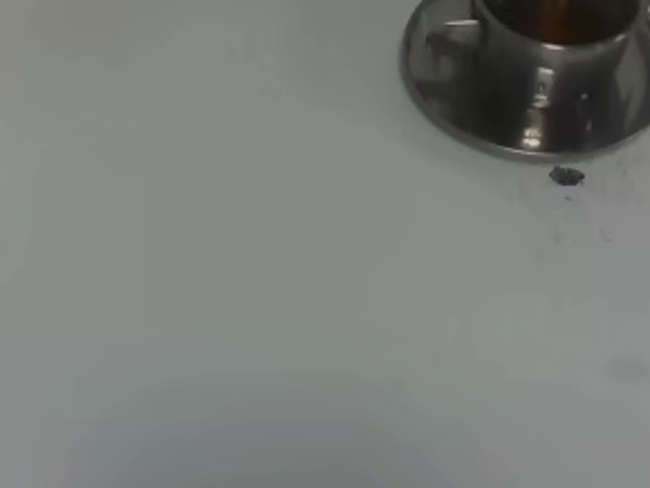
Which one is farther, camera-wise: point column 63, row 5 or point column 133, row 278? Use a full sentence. For point column 63, row 5 versus point column 133, row 278, the deeper object is point column 63, row 5.
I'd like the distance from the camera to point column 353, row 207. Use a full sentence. The depth at point column 353, row 207 is 449 millimeters.
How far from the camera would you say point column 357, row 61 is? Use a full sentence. In camera coordinates, point column 357, row 61 has a depth of 490 millimeters.
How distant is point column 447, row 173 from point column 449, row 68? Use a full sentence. Going straight from point column 449, row 68 to point column 447, row 173 covers 39 millimeters.
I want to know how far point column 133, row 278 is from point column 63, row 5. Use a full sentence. The segment joining point column 133, row 278 and point column 63, row 5 has a length of 127 millimeters.
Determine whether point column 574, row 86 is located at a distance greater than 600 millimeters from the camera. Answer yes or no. No.
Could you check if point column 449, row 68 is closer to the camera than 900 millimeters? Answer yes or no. Yes.
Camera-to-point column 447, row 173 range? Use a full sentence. The distance between the lens and point column 447, row 173 is 460 millimeters.
